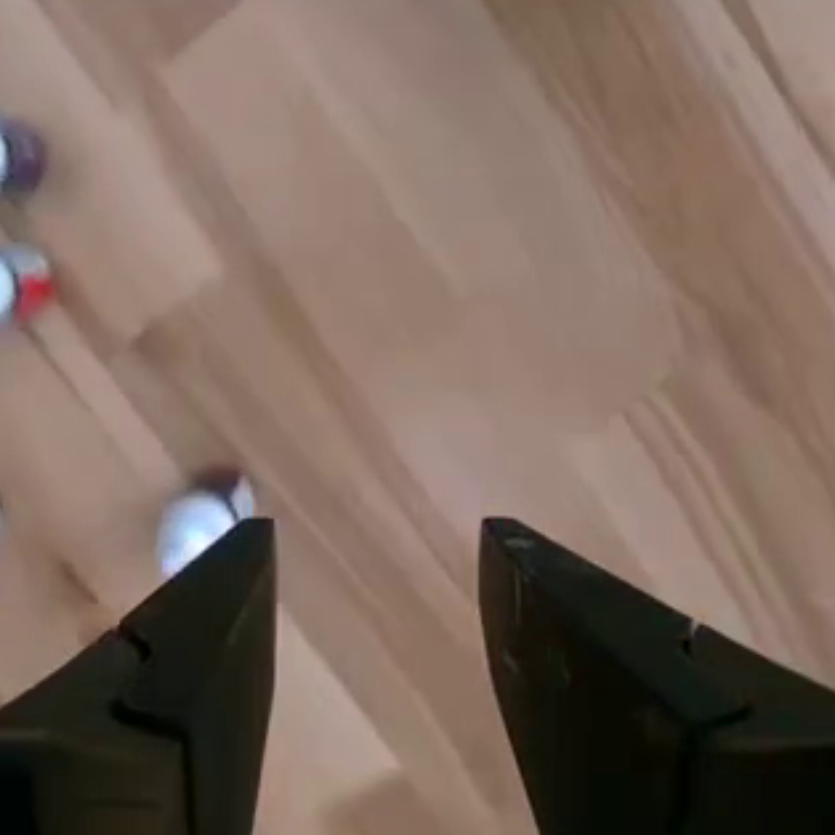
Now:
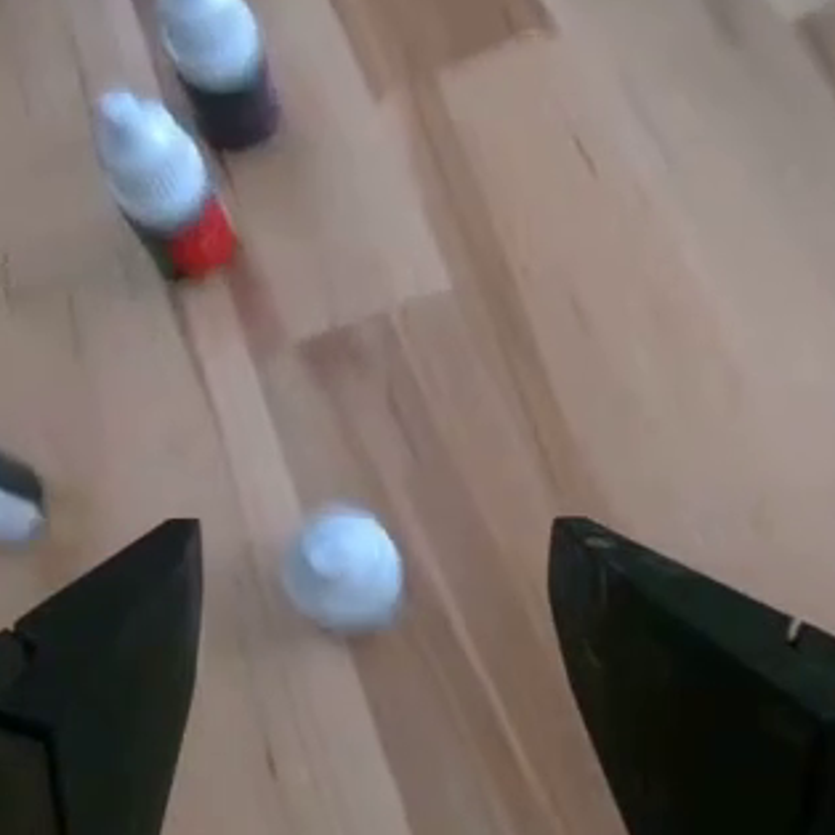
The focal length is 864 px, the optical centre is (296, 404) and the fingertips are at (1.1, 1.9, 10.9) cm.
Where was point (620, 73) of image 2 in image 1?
[311, 32]
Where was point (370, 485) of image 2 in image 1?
[221, 442]
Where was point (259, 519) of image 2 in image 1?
[154, 485]
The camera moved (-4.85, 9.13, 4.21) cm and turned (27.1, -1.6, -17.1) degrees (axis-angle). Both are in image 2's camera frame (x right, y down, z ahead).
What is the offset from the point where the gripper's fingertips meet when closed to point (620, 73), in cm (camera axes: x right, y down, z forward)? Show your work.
Same point in image 1: (311, 32)
Lens distortion: small
With the camera's turn undone = (311, 32) rotated by (-27.1, 1.6, 17.1) degrees = (375, 478)
Disparity in y = 478 - 73 = 405 px
Pixels from centre = 478 - 404 = 74 px
Depth = (focal length * move down - pixels from centre * move ahead) / disparity = (864 * 9.13 - 74 * 4.21) / 405 = (7888.32 - 311.54) / 405 = 7576.78 / 405 = 18.7 cm
Right of the camera = (x - centre x) * depth / focal length = (620 - 296) * 18.7 / 864 = 7.0 cm
Down from the camera = (y - centre y) * depth / focal length = (73 - 404) * 18.7 / 864 = -7.2 cm
From the fingertips = (right, down, depth) - fingertips = (7.0, -7.2, 18.7) - (1.1, 1.9, 10.9) = (5.9, -9.1, 7.8) cm
Would closing now pinch that exact spot? no
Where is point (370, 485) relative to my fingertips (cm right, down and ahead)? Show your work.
Same point in image 1: (221, 442)
Lens distortion: small
With the camera's turn undone = (221, 442) rotated by (-27.1, 1.6, 17.1) degrees = (160, 862)
Disparity in y = 862 - 485 = 377 px
Pixels from centre = 862 - 404 = 458 px
Depth = (focal length * move down - pixels from centre * move ahead) / disparity = (864 * 9.13 - 458 * 4.21) / 377 = (7888.32 - 1928.18) / 377 = 5960.14 / 377 = 15.8 cm
Right of the camera = (x - centre x) * depth / focal length = (370 - 296) * 15.8 / 864 = 1.4 cm
Down from the camera = (y - centre y) * depth / focal length = (485 - 404) * 15.8 / 864 = 1.5 cm
From the fingertips = (right, down, depth) - fingertips = (1.4, 1.5, 15.8) - (1.1, 1.9, 10.9) = (0.3, -0.4, 4.9) cm
Would closing now pinch that exact spot? no
